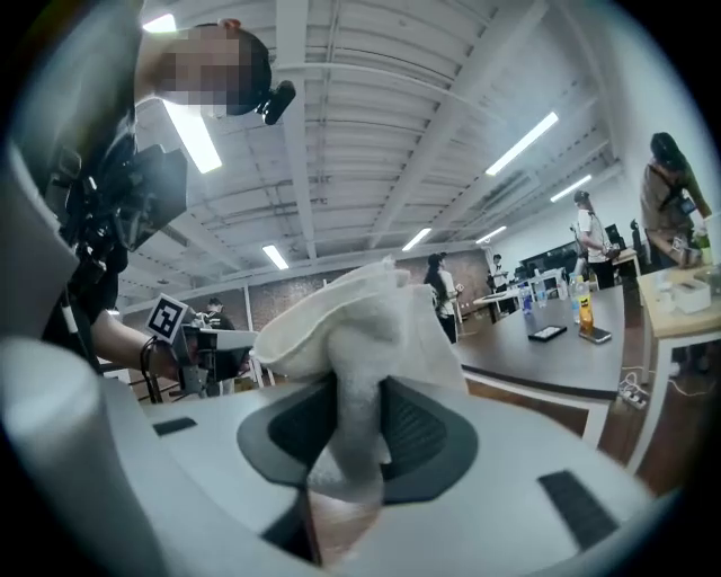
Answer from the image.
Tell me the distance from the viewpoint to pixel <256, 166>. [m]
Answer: Around 1.54 m.
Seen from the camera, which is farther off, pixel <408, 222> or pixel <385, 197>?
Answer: Pixel <408, 222>.
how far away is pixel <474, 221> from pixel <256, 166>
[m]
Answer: Around 4.62 m.
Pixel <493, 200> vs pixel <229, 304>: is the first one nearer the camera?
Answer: Yes.
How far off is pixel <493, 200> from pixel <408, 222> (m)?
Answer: Around 1.95 m.
